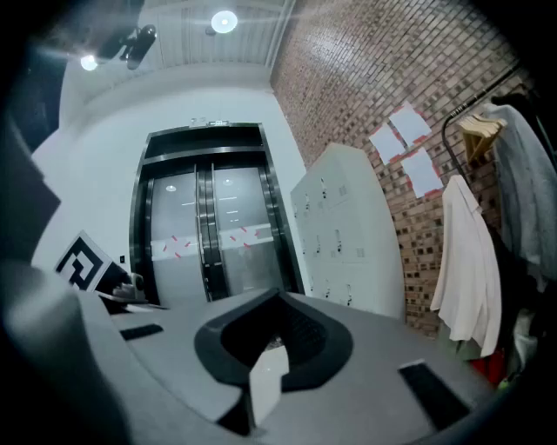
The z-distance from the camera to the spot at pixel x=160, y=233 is 1.3 m.
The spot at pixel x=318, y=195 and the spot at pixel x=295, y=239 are 0.6 m apart.
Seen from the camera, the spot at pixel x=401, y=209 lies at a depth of 0.8 m.
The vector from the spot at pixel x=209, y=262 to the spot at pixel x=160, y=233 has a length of 0.7 m.
